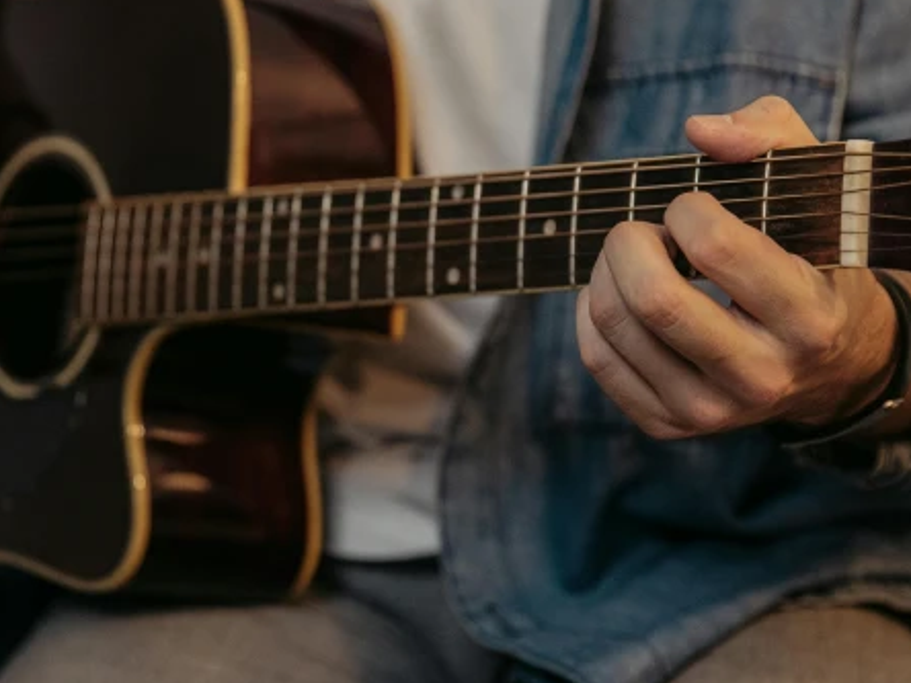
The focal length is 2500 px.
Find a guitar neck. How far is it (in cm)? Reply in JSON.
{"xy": [438, 234], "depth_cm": 102.7}
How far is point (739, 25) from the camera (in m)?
1.104
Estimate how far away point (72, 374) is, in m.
1.198
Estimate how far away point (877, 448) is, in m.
1.016
